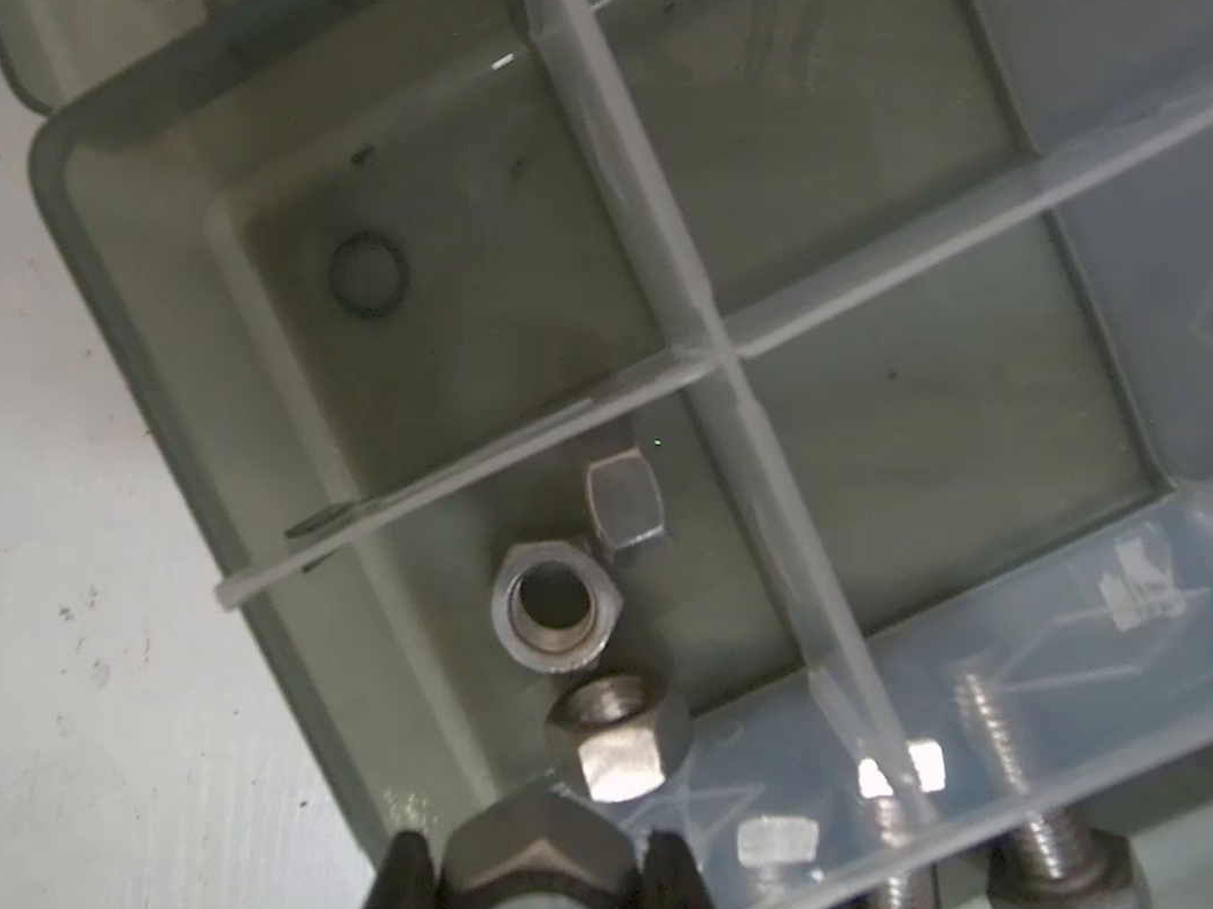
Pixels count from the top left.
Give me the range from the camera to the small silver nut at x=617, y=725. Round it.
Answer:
0.13 m
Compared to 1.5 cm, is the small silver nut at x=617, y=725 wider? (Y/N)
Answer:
Y
